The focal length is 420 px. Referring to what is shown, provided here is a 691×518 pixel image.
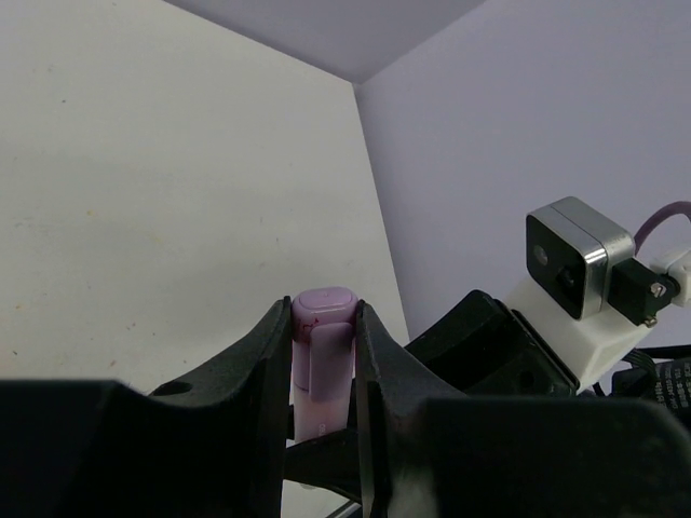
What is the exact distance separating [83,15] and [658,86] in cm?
71.6

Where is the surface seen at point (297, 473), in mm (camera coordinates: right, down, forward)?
(-20, 90, 180)

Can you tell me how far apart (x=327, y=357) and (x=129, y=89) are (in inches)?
18.58

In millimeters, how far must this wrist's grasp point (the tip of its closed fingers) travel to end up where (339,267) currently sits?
529

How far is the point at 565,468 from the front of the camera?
1.23 inches

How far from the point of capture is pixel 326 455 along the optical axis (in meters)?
0.178

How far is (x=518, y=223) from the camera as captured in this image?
0.682m

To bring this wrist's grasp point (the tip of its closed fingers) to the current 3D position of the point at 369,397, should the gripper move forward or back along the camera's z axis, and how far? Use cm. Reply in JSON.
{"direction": "back", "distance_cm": 7.1}

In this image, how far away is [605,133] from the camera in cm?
60.0

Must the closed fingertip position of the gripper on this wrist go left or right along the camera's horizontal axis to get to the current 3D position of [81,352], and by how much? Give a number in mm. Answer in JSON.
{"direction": "left", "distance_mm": 236}

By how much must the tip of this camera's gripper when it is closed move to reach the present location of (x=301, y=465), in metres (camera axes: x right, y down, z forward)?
(-0.012, 0.069, 0.029)

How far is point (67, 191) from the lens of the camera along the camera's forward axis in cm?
40.9

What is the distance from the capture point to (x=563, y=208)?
0.605 ft

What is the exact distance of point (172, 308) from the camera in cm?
46.0

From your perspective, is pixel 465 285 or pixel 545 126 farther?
pixel 465 285

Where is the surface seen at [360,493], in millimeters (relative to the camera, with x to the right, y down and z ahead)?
(7, 105, 190)

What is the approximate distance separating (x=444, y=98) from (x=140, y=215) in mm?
555

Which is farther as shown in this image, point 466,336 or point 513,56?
point 513,56

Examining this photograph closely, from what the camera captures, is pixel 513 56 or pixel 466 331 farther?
pixel 513 56

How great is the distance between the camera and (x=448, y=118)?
75.3cm

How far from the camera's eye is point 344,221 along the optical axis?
71.5 cm

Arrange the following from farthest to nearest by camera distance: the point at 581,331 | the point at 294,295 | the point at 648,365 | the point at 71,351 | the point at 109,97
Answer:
the point at 294,295 > the point at 109,97 > the point at 71,351 > the point at 648,365 > the point at 581,331

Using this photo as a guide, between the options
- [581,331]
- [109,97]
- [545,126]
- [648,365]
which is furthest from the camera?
[545,126]

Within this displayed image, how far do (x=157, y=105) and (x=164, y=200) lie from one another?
0.397ft

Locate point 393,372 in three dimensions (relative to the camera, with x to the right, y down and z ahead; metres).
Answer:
(0.010, 0.023, 0.087)

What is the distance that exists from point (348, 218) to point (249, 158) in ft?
0.673

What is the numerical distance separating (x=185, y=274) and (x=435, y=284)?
463mm
